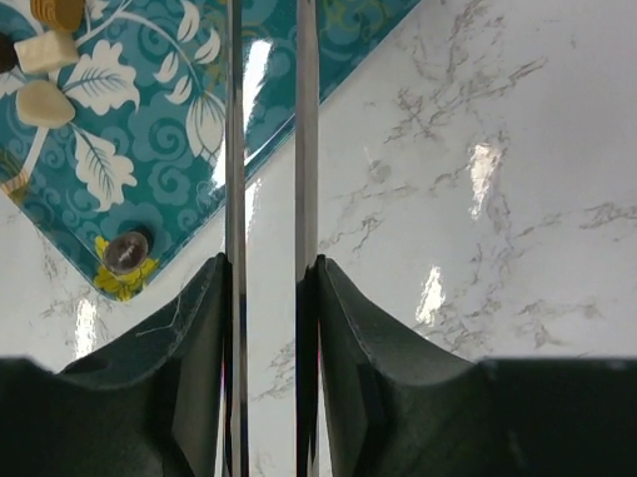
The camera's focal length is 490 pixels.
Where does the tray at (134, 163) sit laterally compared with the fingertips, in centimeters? left: 9.0
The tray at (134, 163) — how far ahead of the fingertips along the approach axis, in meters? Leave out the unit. 0.143
